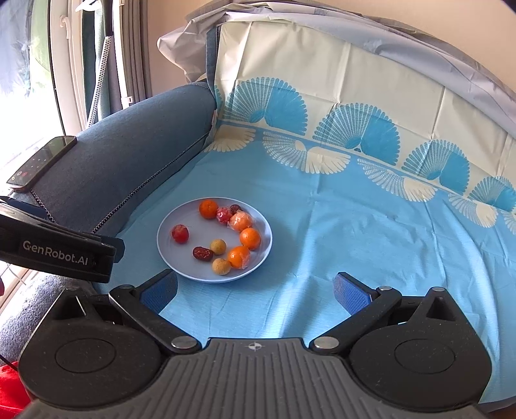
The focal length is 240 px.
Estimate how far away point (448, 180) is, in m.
0.608
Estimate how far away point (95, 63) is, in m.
0.646
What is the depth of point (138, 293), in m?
0.089
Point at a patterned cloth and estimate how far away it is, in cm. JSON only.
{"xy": [371, 226], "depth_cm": 48.0}
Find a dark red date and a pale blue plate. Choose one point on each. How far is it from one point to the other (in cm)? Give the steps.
Dark red date: at (202, 254), depth ≈ 37.8 cm
Pale blue plate: at (168, 255), depth ≈ 37.9 cm
Difference across the image ≈ 6.0 cm
Depth difference = 37.9 - 37.8 = 0.1 cm
Total distance = √(difference across the image² + depth difference²) = √(6.0² + 0.1²) = 6.0 cm
